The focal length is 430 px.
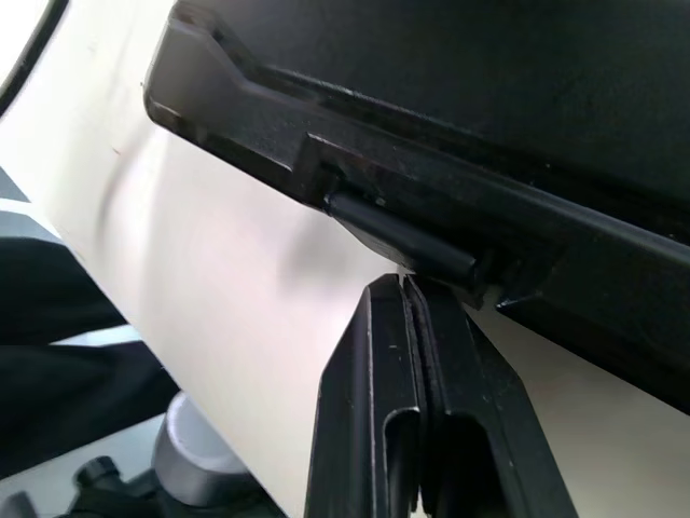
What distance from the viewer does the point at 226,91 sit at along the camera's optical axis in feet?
0.306

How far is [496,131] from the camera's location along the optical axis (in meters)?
0.066

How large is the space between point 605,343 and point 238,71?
0.086 metres

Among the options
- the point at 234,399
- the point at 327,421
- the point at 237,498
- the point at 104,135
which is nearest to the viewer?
the point at 327,421

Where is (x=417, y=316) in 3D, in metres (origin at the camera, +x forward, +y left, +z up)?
(0.072, -0.013, -0.010)

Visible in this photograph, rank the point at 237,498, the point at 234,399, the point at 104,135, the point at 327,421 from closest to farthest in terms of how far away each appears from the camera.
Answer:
the point at 327,421 → the point at 234,399 → the point at 104,135 → the point at 237,498

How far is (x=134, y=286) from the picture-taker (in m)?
0.163

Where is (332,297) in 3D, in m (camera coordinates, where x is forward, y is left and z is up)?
(0.118, 0.002, -0.011)

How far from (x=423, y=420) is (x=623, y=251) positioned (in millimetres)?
38

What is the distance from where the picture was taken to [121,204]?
6.71 inches

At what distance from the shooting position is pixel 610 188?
6.2 cm

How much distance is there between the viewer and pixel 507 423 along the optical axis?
0.056 m

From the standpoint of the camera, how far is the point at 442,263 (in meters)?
0.070

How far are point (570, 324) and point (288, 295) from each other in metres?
0.079

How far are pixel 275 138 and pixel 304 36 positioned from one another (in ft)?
0.070

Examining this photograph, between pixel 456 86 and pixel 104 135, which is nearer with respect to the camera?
pixel 456 86

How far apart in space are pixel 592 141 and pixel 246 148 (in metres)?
0.064

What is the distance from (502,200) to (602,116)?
1.9 cm

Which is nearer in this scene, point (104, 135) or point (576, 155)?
point (576, 155)

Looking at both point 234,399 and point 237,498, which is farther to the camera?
point 237,498

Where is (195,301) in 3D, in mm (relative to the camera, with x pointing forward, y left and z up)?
(145, 49, -15)

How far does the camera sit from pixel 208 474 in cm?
28.7

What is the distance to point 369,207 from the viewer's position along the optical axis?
0.250 feet
